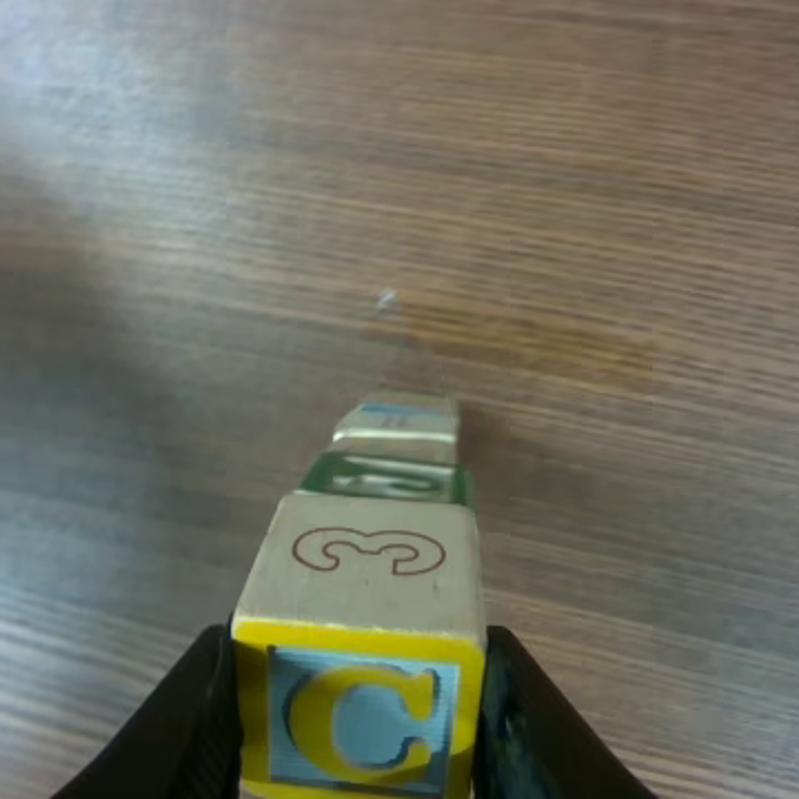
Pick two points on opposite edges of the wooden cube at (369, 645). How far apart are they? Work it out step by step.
Real span ~ 3.0 cm
Edge pixels: (236, 644), (484, 647)
Span in pixels = sqrt((484 - 236)**2 + (647 - 644)**2) = 248 px
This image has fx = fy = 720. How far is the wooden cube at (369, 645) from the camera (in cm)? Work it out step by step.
Distance from the camera = focal length * real span / span in pixels = 720 * 3.0 / 248 = 8.7 cm
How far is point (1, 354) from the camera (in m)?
0.256
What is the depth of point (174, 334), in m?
0.246
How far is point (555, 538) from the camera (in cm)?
23.9
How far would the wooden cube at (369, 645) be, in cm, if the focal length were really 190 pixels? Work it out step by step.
Distance from the camera = focal length * real span / span in pixels = 190 * 3.0 / 248 = 2.3 cm
